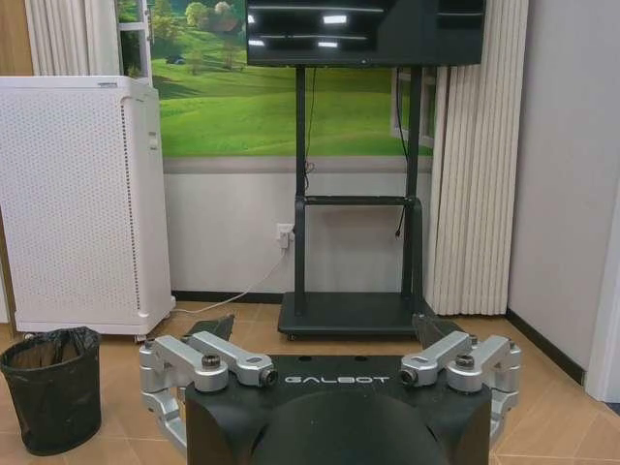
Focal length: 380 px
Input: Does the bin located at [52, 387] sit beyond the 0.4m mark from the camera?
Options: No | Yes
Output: Yes
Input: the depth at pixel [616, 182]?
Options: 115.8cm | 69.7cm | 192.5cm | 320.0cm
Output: 115.8cm
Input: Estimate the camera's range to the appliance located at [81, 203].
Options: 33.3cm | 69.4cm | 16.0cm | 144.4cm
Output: 144.4cm
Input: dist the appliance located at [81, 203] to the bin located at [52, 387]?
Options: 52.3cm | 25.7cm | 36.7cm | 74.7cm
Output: 74.7cm
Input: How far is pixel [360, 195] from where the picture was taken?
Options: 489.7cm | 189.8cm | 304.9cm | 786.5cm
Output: 189.8cm
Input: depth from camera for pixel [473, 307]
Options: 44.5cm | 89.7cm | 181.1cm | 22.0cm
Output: 181.1cm
